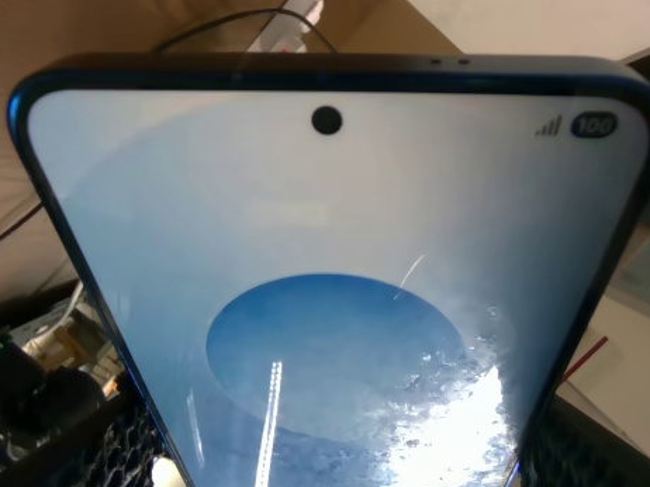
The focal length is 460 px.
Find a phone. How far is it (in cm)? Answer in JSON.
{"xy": [343, 220], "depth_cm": 6.0}
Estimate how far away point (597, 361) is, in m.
2.959
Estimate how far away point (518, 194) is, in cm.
5.7
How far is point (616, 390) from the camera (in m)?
2.742
